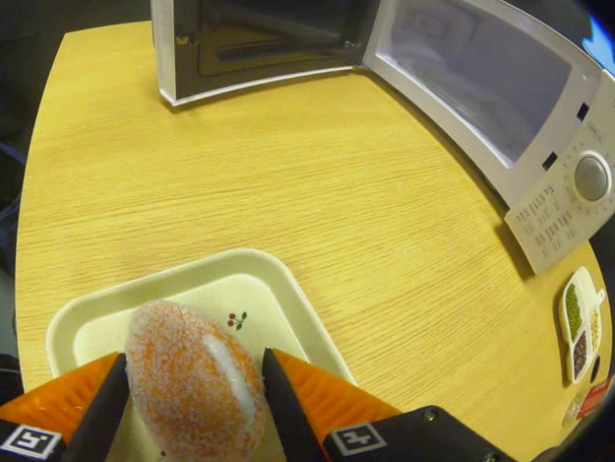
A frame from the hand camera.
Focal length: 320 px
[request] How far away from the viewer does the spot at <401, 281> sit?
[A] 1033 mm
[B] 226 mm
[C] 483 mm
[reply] [B] 226 mm
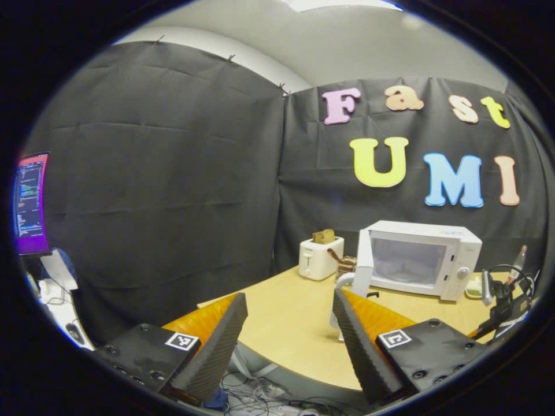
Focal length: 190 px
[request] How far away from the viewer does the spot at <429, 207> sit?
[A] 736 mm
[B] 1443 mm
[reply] [A] 736 mm
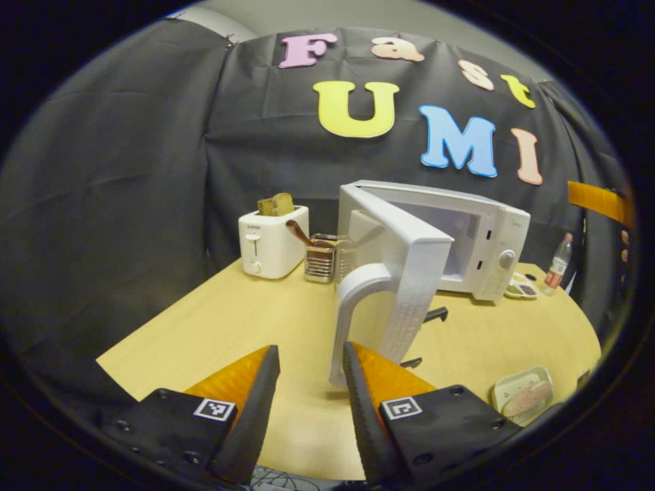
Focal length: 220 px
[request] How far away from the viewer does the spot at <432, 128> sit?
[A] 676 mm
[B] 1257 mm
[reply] [A] 676 mm
